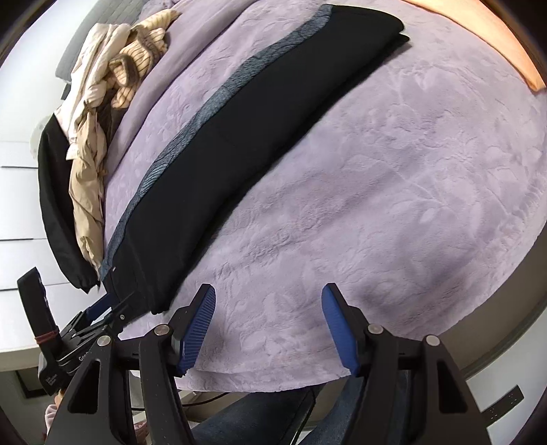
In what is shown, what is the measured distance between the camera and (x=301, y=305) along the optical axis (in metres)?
0.19

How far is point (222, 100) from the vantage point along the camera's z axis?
242mm

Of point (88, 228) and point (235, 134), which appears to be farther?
point (88, 228)

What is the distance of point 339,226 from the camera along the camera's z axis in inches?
7.24

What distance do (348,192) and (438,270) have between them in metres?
0.11

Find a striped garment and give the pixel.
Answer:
(142, 57)

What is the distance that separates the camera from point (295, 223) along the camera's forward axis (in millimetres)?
206

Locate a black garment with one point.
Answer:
[53,192]

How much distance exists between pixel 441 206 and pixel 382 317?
10.7 centimetres

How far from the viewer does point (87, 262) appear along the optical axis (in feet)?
1.48

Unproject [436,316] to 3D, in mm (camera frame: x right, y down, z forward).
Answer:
(135, 74, 122)

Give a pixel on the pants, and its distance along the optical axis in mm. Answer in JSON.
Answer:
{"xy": [238, 137], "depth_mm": 230}

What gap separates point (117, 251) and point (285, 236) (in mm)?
427

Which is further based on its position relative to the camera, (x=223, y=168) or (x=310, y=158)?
(x=223, y=168)

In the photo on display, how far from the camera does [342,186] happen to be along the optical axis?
7.21 inches

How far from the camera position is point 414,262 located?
146mm

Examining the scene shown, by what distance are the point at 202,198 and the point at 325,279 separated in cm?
17.1

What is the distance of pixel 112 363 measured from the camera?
1.91 inches

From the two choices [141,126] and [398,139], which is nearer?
[398,139]

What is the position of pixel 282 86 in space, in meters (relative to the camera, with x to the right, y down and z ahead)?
(0.011, -0.154, 0.204)
